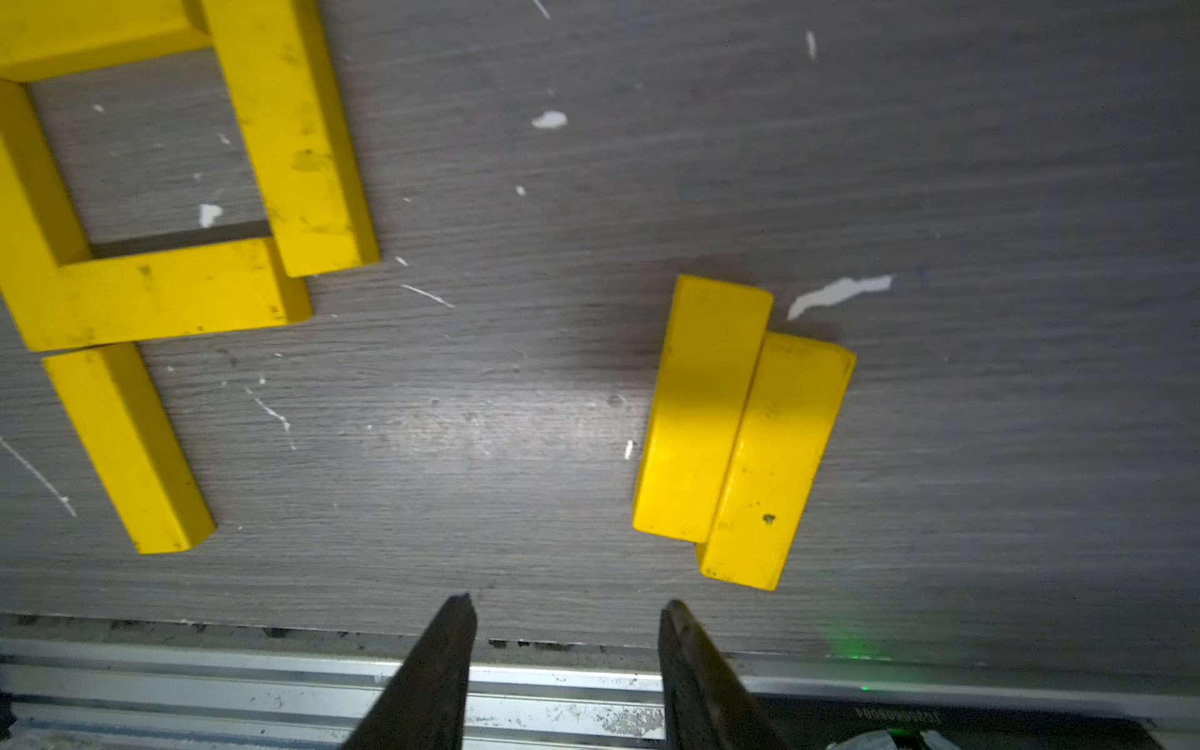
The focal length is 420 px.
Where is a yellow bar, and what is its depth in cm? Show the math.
Location: (802, 376)
Edges: (734, 582), (813, 341)
Apparent span = √((813 - 734)² + (582 - 341)²) = 254 px
True span ≈ 9.0 cm
Distance from the camera = focal length × true span / apparent span = 420 × 9.0 / 254 = 14.9 cm
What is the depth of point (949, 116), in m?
0.127
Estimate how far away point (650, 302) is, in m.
0.154
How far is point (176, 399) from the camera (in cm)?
19.5
